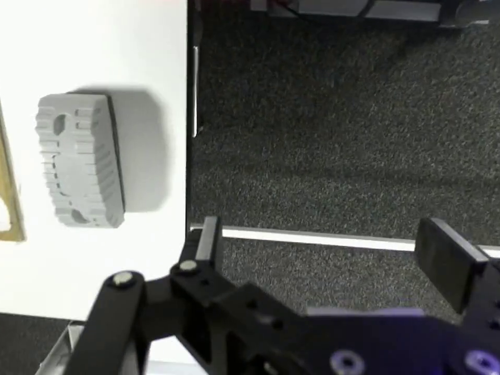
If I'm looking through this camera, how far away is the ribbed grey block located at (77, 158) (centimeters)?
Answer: 33.2 cm
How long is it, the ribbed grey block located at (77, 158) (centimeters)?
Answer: 12.6 cm
